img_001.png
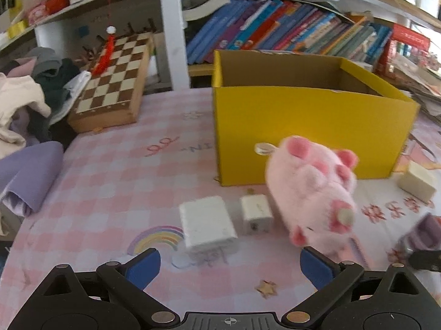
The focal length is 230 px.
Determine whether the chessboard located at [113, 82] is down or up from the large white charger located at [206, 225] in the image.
up
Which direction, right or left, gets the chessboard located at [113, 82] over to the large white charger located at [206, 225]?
right
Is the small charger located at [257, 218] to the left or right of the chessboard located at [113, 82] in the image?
right
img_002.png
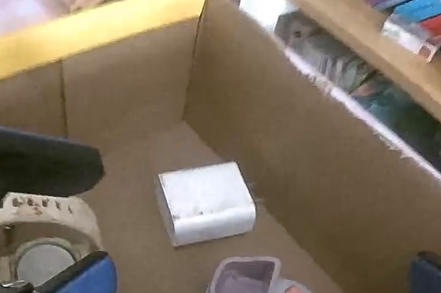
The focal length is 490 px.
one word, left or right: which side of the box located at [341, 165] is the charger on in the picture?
left
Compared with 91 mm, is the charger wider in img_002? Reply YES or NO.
NO
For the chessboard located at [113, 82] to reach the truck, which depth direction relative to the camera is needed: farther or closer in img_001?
closer
